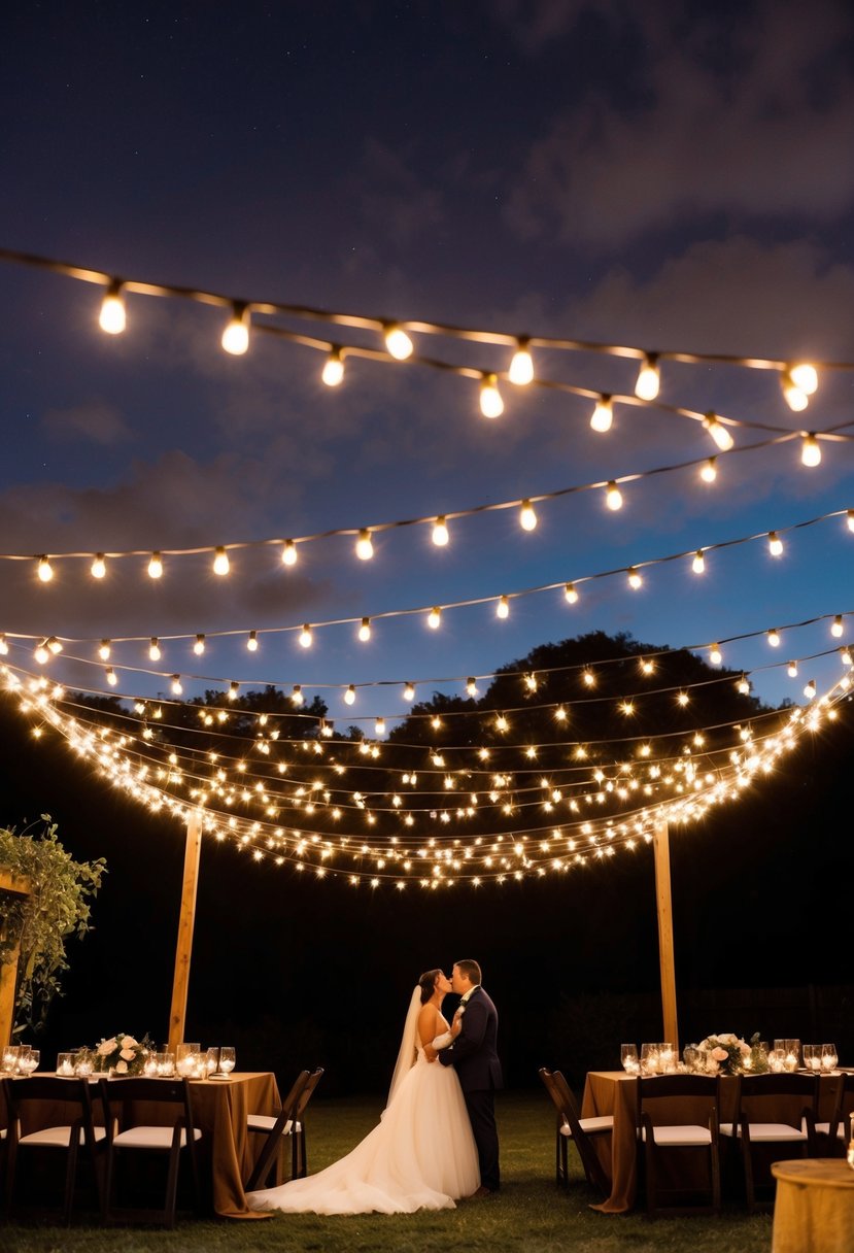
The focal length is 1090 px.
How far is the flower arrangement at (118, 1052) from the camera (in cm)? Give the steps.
Edges: (93, 1054), (149, 1054)
Physical size: about 32.3 cm
Size in pixels = 149 - 93 = 56 px
Depth = focal length * physical size / size in pixels = 1090 * 32.3 / 56 = 628.7 cm
